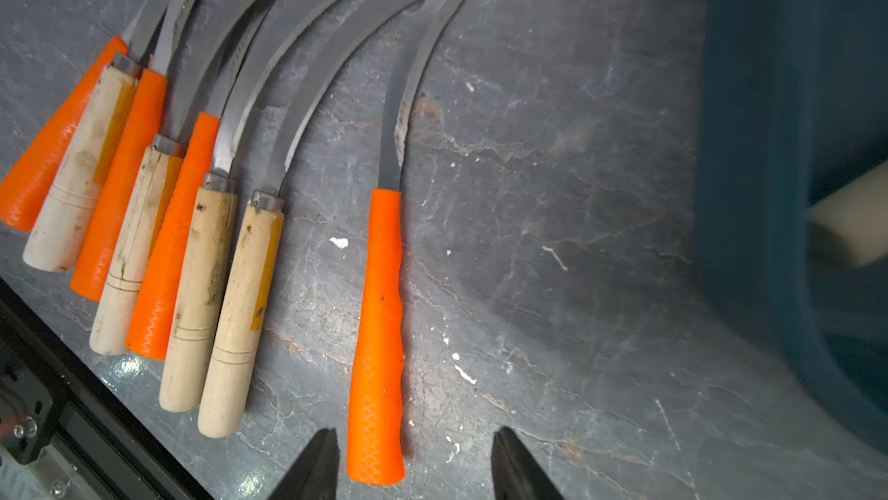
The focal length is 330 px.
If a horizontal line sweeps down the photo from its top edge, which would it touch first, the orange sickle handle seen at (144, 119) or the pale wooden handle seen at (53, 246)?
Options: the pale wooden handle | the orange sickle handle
the orange sickle handle
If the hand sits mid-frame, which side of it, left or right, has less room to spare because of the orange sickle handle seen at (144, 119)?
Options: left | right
left
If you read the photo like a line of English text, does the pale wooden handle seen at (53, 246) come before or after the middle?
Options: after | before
before
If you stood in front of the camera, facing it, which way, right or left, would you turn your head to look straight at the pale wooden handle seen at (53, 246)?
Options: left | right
right
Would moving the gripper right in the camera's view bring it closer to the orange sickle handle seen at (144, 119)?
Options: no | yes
no
